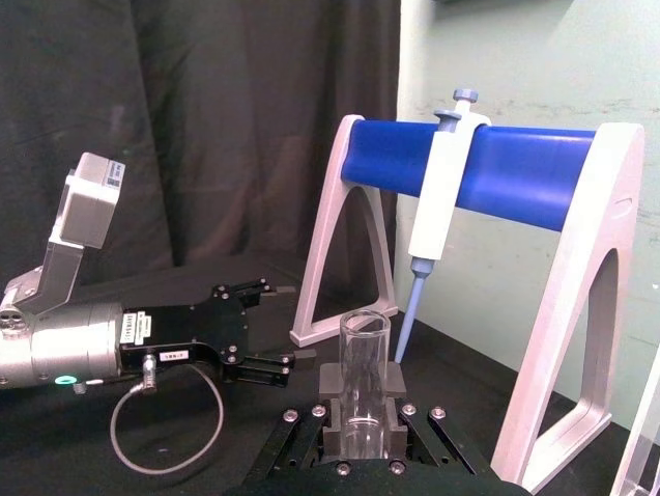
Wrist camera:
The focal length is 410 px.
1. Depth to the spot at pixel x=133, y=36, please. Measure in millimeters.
596 mm
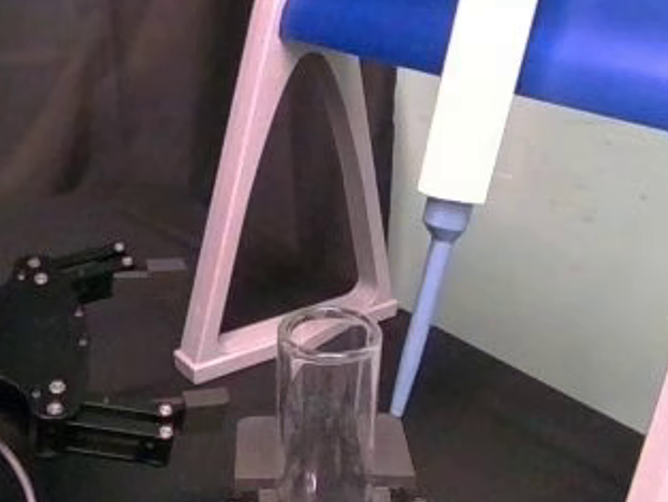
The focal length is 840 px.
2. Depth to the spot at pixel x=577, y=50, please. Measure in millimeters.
328 mm
